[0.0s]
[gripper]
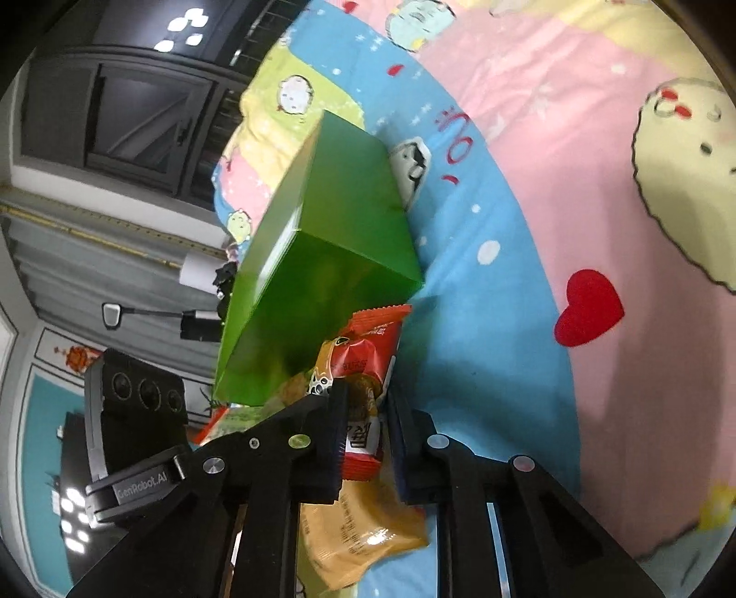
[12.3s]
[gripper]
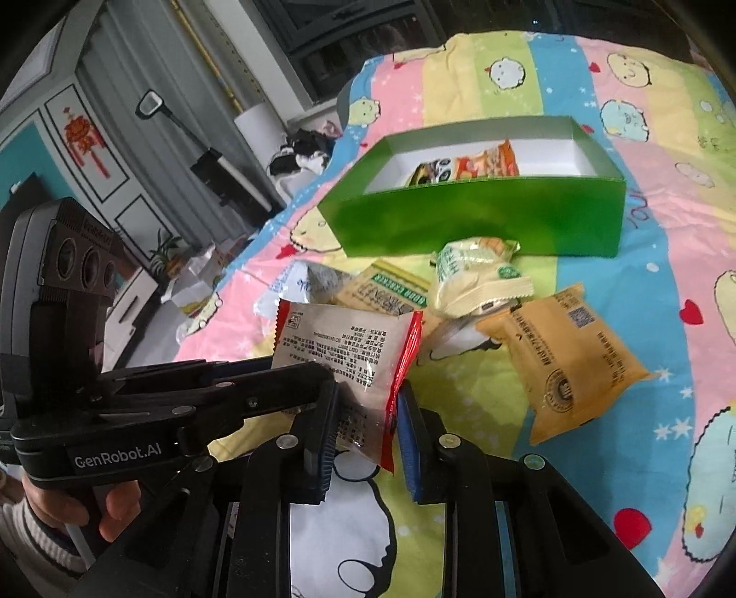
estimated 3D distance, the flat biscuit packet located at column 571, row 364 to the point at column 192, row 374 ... 19.5 cm.
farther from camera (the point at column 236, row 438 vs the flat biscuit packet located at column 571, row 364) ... The point at column 236, row 438.
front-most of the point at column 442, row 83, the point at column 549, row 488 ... The point at column 549, row 488.
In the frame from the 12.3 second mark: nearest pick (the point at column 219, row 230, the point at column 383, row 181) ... The point at column 383, row 181.
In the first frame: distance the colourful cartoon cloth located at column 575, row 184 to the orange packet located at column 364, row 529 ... 15.6 cm.
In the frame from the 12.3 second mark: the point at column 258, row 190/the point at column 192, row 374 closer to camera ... The point at column 192, row 374.
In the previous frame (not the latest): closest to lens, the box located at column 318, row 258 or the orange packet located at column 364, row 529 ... The orange packet.
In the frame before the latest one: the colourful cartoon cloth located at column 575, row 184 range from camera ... 8.0 cm.
